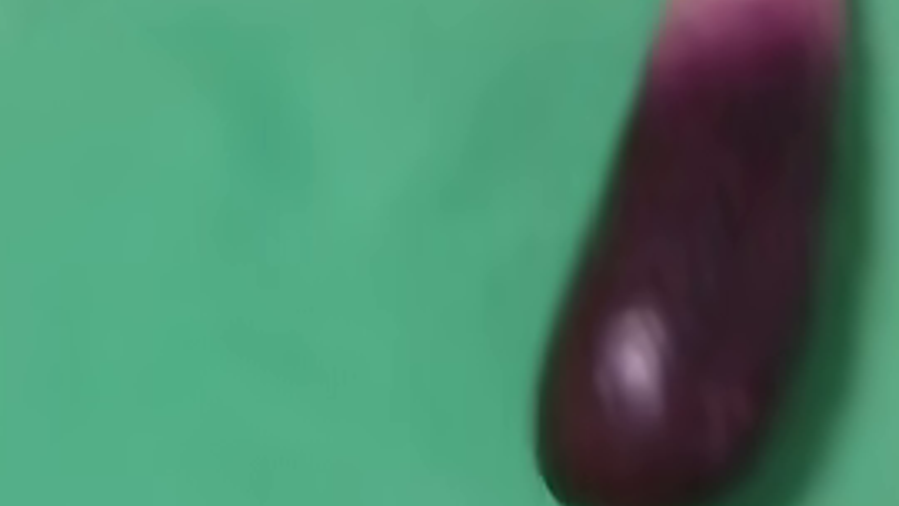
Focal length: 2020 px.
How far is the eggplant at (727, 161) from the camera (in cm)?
34.0
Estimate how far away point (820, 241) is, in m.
0.35
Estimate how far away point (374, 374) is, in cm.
37.7
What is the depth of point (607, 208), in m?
0.35
